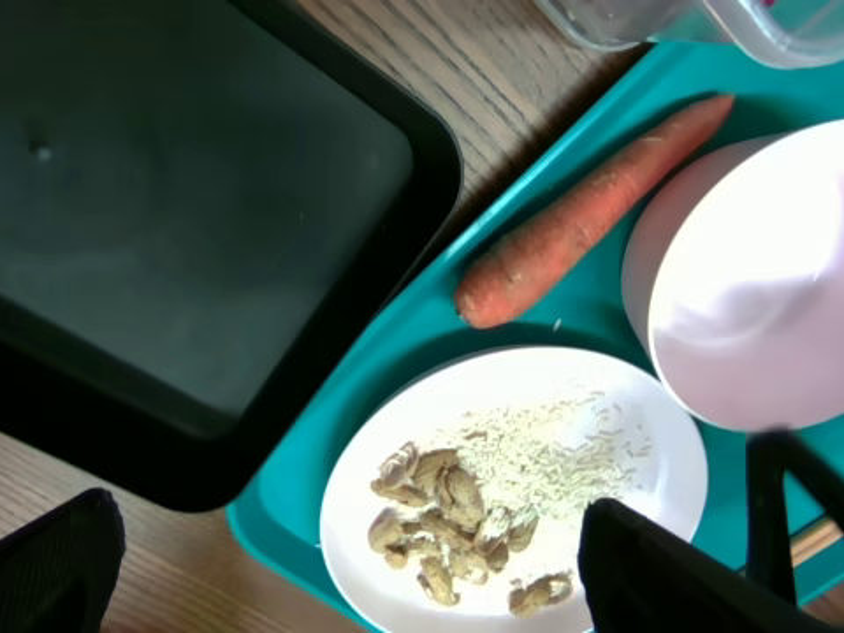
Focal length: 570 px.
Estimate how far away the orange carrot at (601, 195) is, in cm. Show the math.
Physical span ~ 12.4 cm
Endpoints: (464, 319), (709, 99)
Apparent span = sqrt((709 - 464)**2 + (319 - 99)**2) = 329 px
Distance = focal length * physical span / apparent span = 570 * 12.4 / 329 = 21.5 cm
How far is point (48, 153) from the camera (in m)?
0.216
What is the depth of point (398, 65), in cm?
21.6
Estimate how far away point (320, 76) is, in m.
0.212
